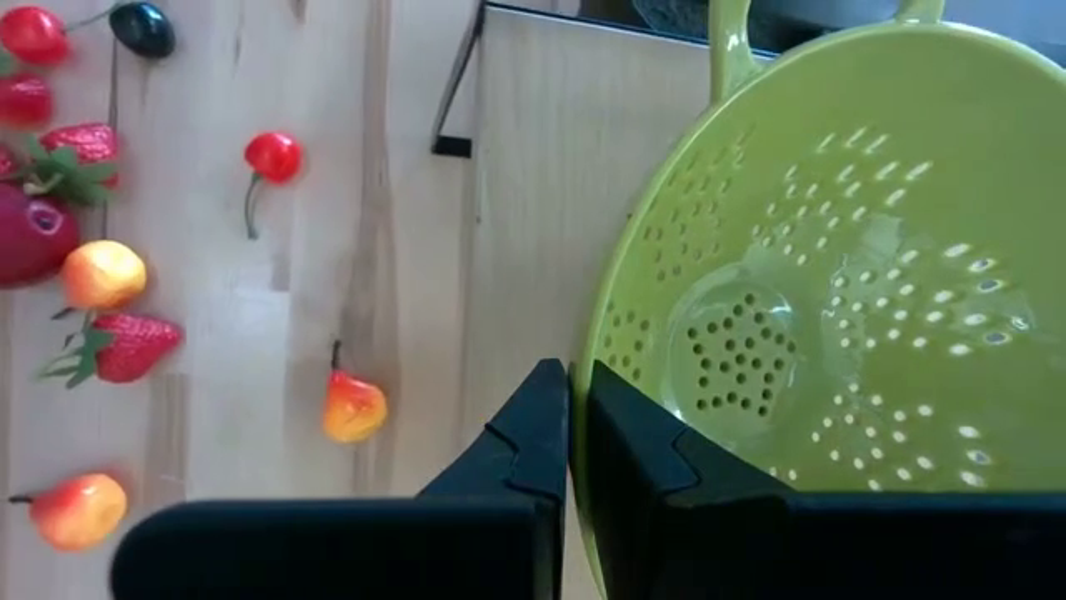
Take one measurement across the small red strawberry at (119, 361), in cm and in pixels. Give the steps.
Real size ~ 3.0 cm
Edge pixels: (88, 328), (136, 379)
Size in the image = sqrt((136 - 88)**2 + (379 - 328)**2) = 70 px
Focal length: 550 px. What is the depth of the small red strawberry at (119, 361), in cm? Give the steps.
Depth = focal length * real size / size in the image = 550 * 3.0 / 70 = 23.6 cm
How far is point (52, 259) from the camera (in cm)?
23.6
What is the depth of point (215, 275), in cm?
27.5
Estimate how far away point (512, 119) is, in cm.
16.4
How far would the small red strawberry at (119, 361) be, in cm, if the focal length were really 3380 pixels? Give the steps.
Depth = focal length * real size / size in the image = 3380 * 3.0 / 70 = 144.9 cm
